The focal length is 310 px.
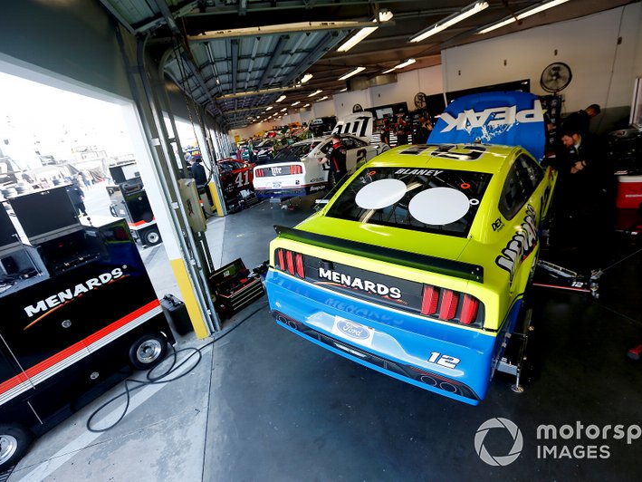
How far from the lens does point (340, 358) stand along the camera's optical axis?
289 cm

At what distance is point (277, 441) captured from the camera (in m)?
2.22

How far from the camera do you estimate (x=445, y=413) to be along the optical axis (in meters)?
2.24

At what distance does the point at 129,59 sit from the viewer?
2.92 metres

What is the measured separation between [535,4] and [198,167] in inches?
362

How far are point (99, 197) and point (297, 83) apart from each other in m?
13.8

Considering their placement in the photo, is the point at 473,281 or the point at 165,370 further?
the point at 165,370

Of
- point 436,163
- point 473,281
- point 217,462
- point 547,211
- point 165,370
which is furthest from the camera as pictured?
point 547,211

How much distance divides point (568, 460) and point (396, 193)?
6.67ft

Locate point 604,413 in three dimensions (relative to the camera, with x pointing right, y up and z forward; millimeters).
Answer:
(1898, -1153, 2034)

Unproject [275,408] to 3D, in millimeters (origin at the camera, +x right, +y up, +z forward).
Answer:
(-352, -1317, 2490)

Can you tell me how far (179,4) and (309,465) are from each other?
154 inches

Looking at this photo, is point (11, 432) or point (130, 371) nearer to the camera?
point (11, 432)

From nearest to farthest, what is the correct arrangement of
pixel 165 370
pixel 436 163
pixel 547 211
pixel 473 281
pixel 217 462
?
pixel 473 281 < pixel 217 462 < pixel 436 163 < pixel 165 370 < pixel 547 211

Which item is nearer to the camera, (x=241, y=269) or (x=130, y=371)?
(x=130, y=371)

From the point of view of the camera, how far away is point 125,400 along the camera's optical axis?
285cm

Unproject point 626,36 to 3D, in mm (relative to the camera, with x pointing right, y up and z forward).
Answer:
(8271, 5526, 8214)

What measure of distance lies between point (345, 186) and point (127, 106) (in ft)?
6.78

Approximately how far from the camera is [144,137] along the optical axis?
2.94 m

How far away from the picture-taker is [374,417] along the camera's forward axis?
7.48 feet

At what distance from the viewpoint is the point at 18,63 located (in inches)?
60.9

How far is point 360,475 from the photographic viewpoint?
75.8 inches

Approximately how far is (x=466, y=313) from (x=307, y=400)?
152 cm
